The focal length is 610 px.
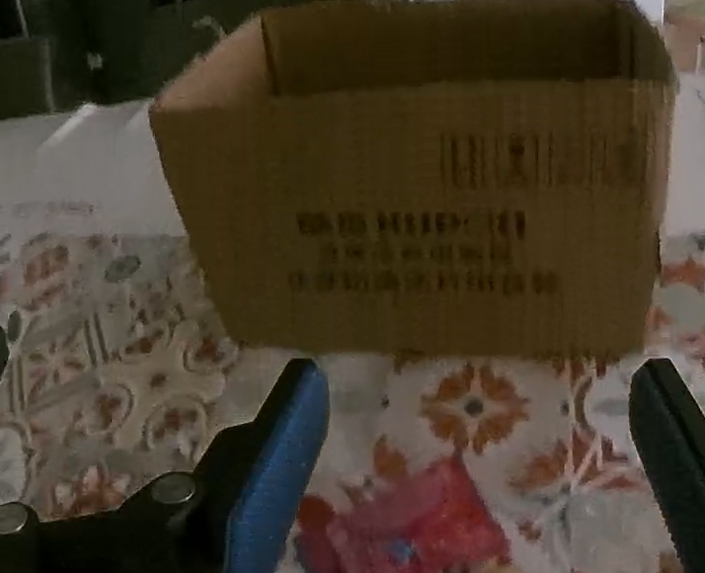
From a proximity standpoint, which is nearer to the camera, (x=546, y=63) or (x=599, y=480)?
(x=599, y=480)

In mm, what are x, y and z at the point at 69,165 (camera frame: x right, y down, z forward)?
(-328, -124, 633)

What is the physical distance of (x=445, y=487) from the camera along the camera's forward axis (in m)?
0.238

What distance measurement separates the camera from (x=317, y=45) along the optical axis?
0.365 metres

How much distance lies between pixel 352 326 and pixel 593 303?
0.123 meters

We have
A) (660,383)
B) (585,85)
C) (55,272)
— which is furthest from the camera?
(55,272)

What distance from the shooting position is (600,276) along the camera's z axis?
0.257m

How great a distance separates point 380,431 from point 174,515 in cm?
21.8

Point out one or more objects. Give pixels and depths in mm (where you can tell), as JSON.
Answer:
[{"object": "pale clear bag", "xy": [603, 572]}, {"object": "pink-red packet", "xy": [406, 542], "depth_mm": 218}, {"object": "open cardboard box", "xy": [421, 206], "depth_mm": 255}]

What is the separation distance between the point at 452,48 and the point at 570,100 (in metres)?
0.158

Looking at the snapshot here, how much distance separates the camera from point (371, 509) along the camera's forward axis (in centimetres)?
24.4

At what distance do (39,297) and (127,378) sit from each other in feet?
0.478

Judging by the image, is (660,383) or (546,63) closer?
(660,383)

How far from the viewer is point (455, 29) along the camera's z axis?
13.21 inches

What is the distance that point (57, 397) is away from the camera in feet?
1.148

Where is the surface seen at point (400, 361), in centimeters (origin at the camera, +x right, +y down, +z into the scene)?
(2.5, 4.0, 32.5)

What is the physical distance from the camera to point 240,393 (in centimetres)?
32.8

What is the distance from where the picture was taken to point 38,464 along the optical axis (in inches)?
12.16
